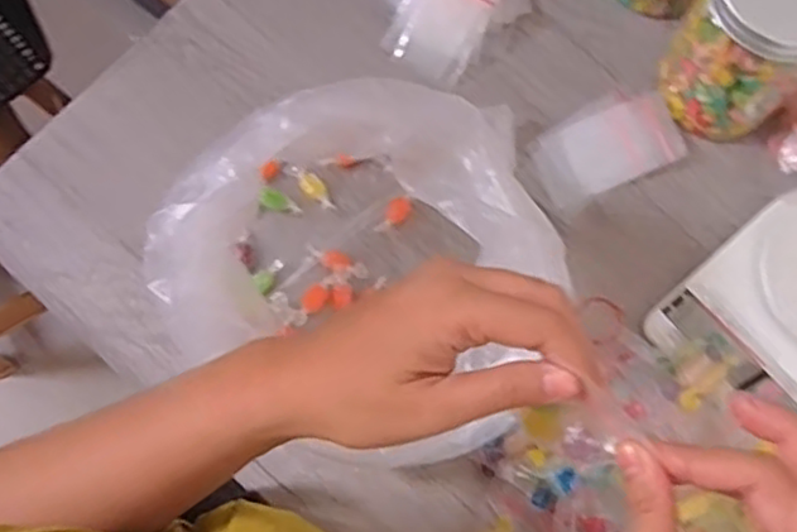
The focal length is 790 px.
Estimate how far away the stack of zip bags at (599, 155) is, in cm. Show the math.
Endpoints: (537, 183), (669, 114)
Actual size ≈ 10.6 cm
Apparent size = √((669 - 537)² + (183 - 114)²) = 149 px
Distance = focal length × actual size / apparent size = 790 × 10.6 / 149 = 56.2 cm
